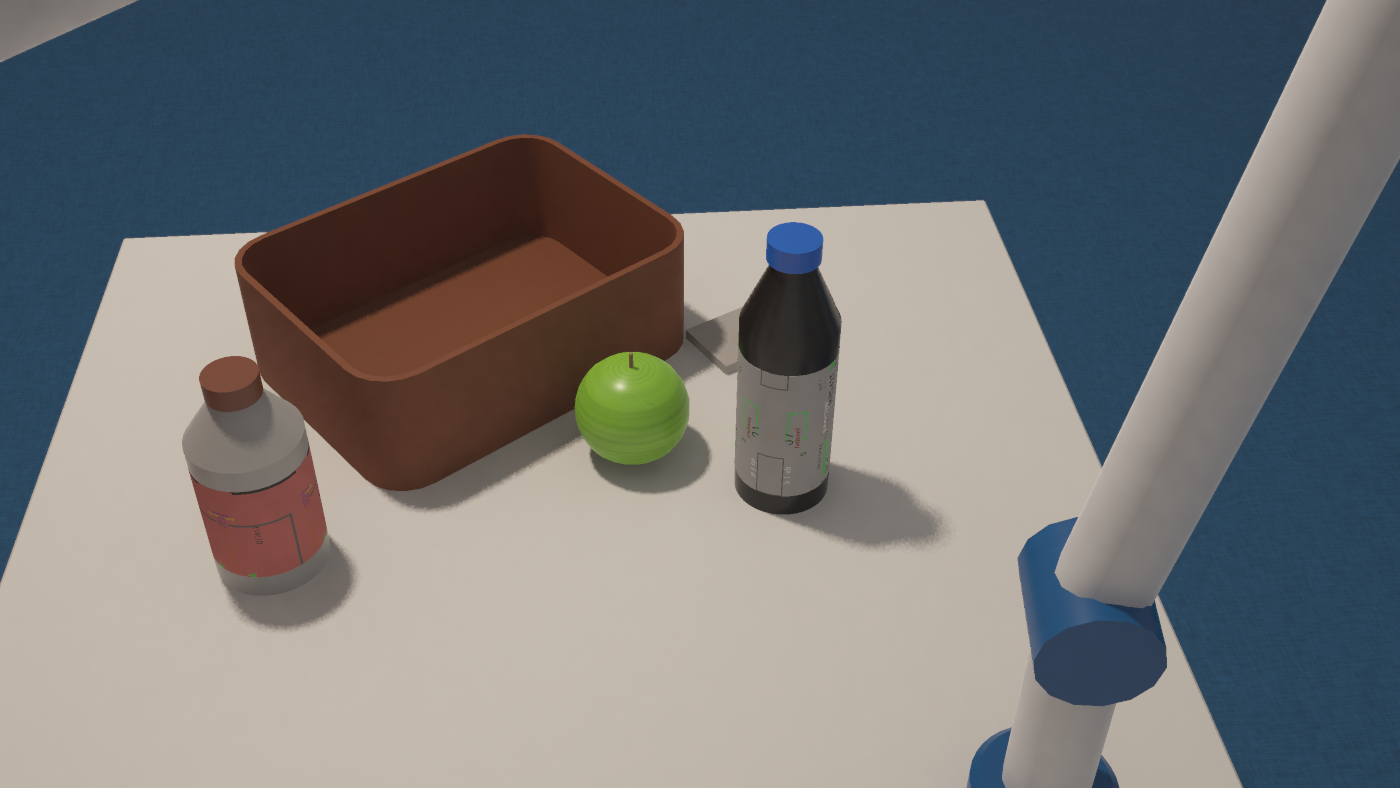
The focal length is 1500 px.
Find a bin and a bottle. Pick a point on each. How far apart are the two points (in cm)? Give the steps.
Bin: at (452, 290), depth ≈ 105.1 cm
Bottle: at (255, 482), depth ≈ 78.2 cm
Difference across the image ≈ 13.2 cm
Depth difference = 105.1 - 78.2 = 26.9 cm
Straight-line distance = sqrt(difference across the image^2 + depth difference^2) = sqrt(13.2^2 + 26.9^2) = 30.0 cm
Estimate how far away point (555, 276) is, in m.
1.065
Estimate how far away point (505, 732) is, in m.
0.764
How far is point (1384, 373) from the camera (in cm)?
223.6
